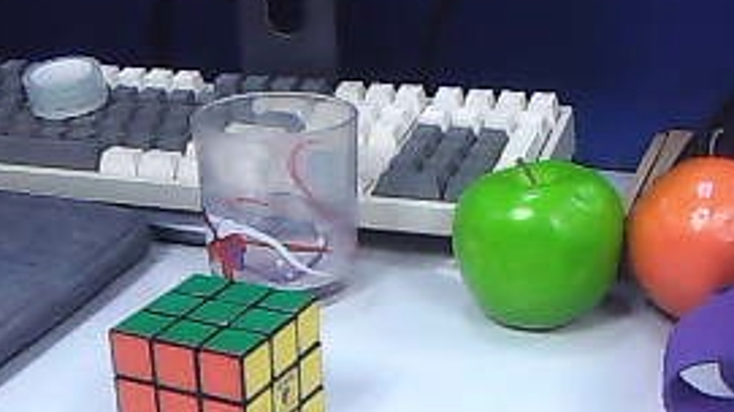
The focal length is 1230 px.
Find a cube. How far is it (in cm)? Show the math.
Location: (218, 361)
Opposite edges: (115, 383), (323, 383)
Span in the image = 323 − 115 = 208 px
Actual span ≈ 7.9 cm
Distance from the camera = focal length × actual span ÷ span in the image = 1230 × 7.9 ÷ 208 = 46.7 cm
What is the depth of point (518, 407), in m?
0.512
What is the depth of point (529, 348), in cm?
56.2
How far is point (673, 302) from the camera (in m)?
0.554
